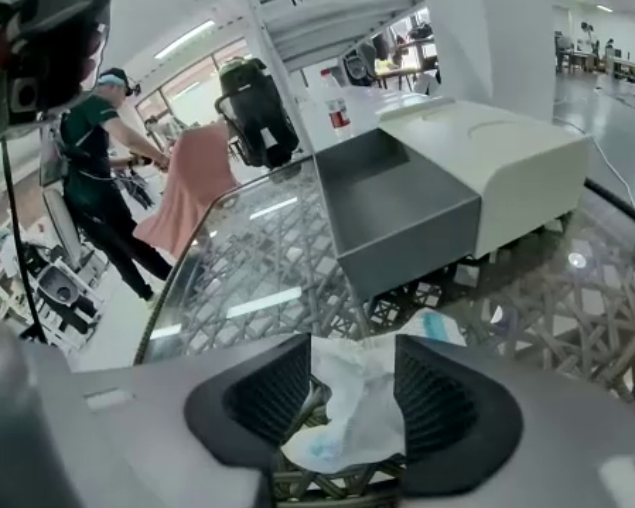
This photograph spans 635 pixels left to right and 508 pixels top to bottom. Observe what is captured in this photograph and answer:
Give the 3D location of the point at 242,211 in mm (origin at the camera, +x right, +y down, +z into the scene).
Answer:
(-158, -86, 441)

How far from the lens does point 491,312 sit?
0.13m

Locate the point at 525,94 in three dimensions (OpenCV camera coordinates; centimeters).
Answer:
(47.2, -37.2, 27.3)

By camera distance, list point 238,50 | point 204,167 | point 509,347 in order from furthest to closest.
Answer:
point 238,50 > point 204,167 > point 509,347

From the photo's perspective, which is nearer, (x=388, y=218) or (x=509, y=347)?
(x=509, y=347)

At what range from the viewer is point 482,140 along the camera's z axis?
148 millimetres

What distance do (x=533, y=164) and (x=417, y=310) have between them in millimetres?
146

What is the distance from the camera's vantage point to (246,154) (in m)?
1.78

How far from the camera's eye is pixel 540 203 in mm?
116

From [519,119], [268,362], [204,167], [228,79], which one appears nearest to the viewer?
[268,362]

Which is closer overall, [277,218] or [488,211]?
[488,211]

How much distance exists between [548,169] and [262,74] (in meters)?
1.91

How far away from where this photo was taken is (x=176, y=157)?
2.817ft

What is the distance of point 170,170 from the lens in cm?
89.0

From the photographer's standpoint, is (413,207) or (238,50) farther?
(238,50)

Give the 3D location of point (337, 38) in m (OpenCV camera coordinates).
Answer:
(0.058, -1.191, 0.860)

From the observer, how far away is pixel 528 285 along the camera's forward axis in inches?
4.89

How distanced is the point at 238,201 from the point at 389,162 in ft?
1.15

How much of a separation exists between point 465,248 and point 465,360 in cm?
11.2

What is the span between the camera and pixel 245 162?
1.90 metres

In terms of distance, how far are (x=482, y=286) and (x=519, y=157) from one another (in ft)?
0.35

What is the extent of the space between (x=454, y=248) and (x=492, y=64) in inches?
18.42

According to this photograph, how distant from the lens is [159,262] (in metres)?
1.19
